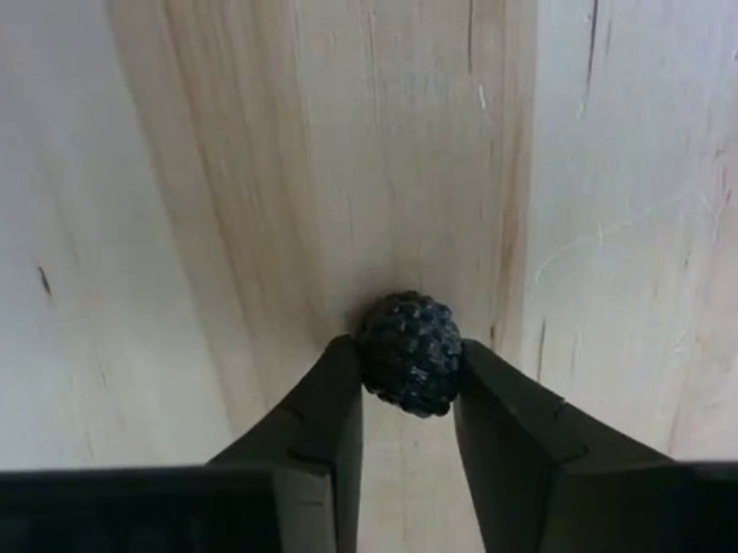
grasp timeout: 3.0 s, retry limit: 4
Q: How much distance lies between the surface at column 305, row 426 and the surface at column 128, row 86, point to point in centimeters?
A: 6.4
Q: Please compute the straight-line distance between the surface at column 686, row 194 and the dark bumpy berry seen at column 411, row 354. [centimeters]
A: 6.9
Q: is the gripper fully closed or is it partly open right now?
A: It's partly open, with its fingertips on either side of a dark bumpy object.
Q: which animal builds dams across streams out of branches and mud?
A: The beaver
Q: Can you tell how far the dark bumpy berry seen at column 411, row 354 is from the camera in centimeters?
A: 9.4
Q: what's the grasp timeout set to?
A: 3.0 s
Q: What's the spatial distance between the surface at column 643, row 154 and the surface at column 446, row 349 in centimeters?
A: 5.7
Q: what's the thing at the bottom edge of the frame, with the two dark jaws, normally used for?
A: Gripping and picking up objects
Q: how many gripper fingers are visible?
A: Two
